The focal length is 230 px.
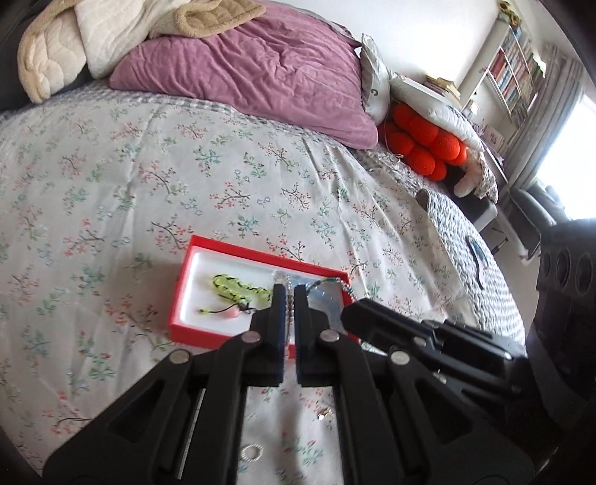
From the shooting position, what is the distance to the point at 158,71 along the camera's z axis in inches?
14.54

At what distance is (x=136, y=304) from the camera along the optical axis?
184mm

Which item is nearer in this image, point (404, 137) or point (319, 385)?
point (319, 385)

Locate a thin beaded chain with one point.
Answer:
(344,287)

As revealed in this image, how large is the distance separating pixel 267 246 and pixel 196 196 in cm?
12.0

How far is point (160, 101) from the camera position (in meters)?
0.36

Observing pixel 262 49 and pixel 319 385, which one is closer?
pixel 319 385

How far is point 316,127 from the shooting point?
0.59 m

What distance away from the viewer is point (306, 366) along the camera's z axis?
0.07 m

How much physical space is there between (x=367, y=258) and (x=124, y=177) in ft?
1.30

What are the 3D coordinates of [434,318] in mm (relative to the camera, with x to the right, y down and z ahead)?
(263, 151, 330)

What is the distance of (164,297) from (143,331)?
0.04 m

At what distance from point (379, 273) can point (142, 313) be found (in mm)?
342

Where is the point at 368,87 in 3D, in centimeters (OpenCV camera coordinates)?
(28.2, -51.6, 64.8)

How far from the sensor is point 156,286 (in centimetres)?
20.8

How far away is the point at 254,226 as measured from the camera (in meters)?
0.31

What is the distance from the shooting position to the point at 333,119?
1.961 feet
